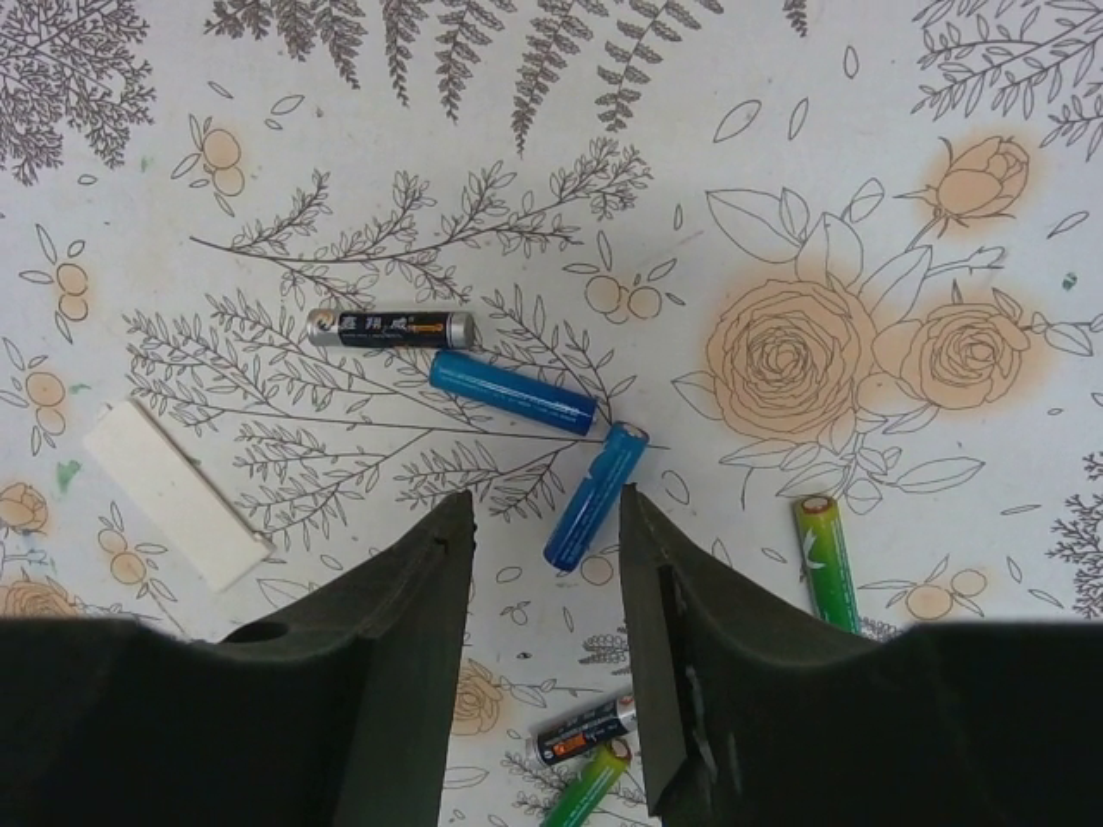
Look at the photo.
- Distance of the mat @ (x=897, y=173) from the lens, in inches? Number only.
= 6
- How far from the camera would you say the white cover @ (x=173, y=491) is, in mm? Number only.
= 199
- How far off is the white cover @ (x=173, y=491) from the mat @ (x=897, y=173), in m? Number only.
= 0.21
